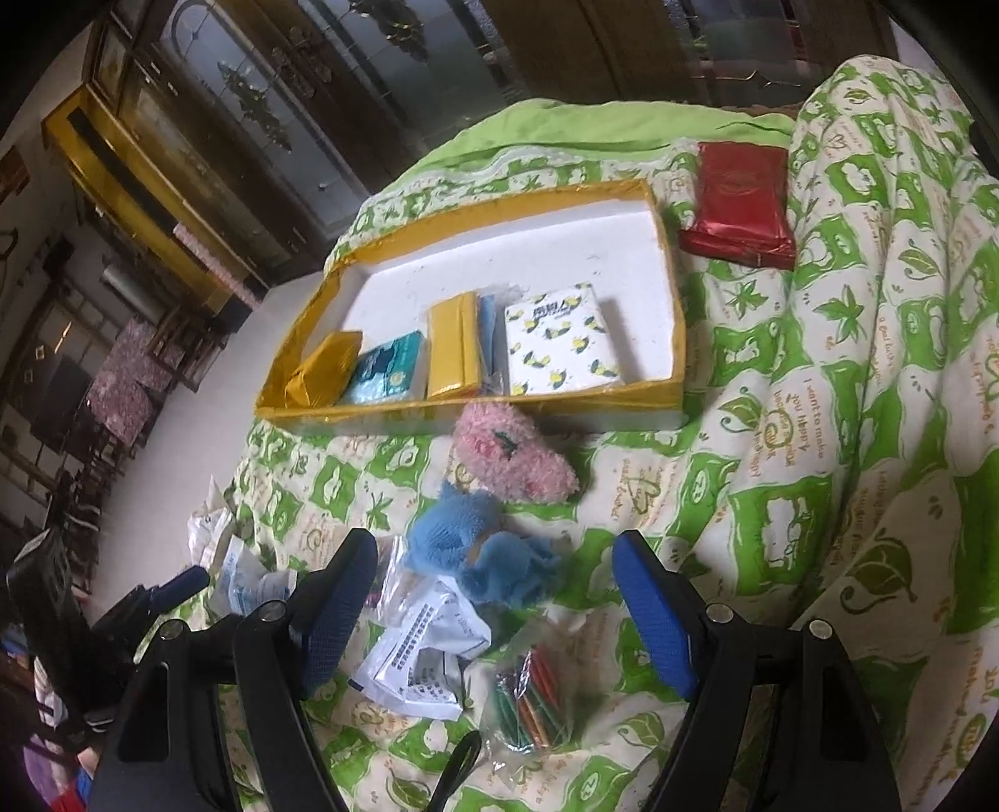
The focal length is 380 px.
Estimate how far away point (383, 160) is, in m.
1.100
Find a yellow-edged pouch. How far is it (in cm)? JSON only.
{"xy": [317, 385], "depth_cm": 23.1}
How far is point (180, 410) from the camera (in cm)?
208.5
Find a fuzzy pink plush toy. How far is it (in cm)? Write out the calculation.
Location: (497, 443)
Endpoints: (464, 410), (556, 502)
Size in pixels = √((556 - 464)² + (502 - 410)²) = 130 px
True size ≈ 5.6 cm
Distance = focal length × true size / size in pixels = 380 × 5.6 / 130 = 16.4 cm
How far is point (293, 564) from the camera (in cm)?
22.6
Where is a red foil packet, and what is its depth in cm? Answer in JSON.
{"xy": [740, 223], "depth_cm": 17.8}
